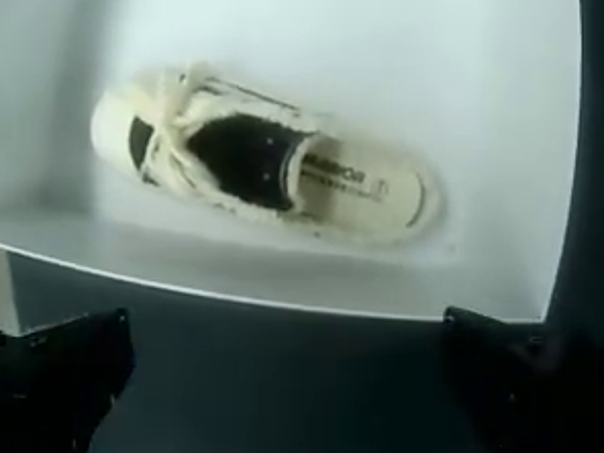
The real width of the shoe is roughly 3.0 in.
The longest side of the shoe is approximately 10.1 in.
